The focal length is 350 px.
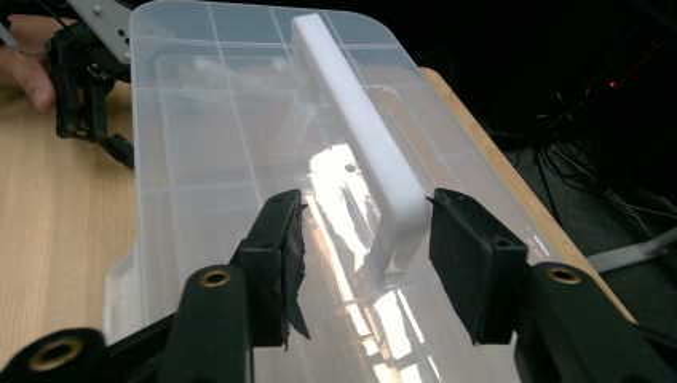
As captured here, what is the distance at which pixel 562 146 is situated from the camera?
1.77 metres

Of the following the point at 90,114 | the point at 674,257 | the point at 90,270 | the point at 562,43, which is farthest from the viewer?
the point at 674,257

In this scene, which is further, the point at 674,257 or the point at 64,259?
the point at 674,257

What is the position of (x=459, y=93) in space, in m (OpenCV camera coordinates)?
(0.539, -0.439, 1.526)

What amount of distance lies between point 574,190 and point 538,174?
175mm

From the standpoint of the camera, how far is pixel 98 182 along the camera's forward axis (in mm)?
334

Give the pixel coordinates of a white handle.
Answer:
(368, 150)

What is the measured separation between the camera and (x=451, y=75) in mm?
1487

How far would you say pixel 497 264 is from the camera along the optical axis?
71 millimetres

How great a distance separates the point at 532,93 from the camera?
142.9 centimetres

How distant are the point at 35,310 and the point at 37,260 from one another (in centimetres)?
4.3

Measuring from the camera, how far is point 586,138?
1.80 m

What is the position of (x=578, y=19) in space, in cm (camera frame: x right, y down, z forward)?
(84.6, -60.5, 120.4)

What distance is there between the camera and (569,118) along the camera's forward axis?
1.68 metres

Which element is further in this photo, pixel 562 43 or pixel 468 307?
pixel 562 43

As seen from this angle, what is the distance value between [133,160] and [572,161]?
1934 millimetres

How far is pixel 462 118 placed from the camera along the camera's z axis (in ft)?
1.78

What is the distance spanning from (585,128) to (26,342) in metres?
2.17
